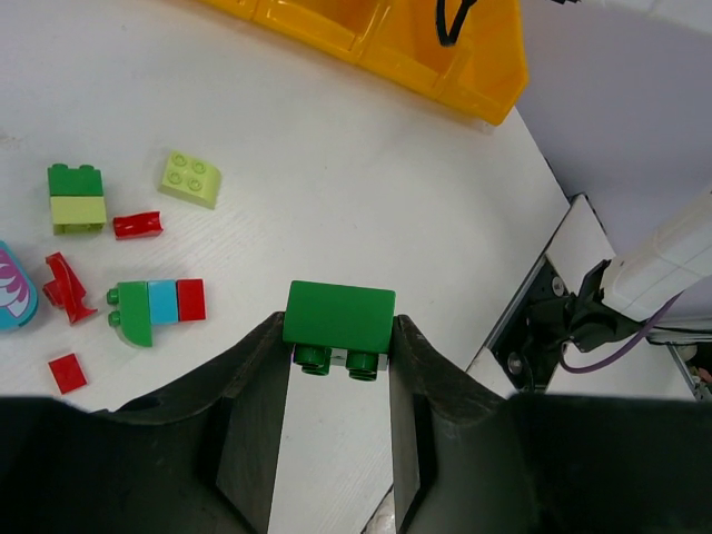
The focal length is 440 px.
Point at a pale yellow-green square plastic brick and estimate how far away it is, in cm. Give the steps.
Location: (191, 180)
Opposite edges: (164, 170), (218, 188)
Apparent size = sqrt((218 - 164)**2 + (188 - 170)**2) = 57 px
Real size ~ 4.5 cm
Depth = focal length * real size / apparent size = 440 * 4.5 / 57 = 34.7 cm
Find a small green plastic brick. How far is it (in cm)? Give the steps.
Location: (129, 295)
Opposite edges: (126, 283), (131, 342)
Apparent size = sqrt((131 - 126)**2 + (342 - 283)**2) = 59 px
Real size ~ 4.1 cm
Depth = focal length * real size / apparent size = 440 * 4.1 / 59 = 30.6 cm
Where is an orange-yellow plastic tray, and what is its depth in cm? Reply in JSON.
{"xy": [475, 77], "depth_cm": 61.4}
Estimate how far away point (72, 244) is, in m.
0.312
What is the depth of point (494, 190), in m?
0.612
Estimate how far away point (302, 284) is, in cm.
12.9
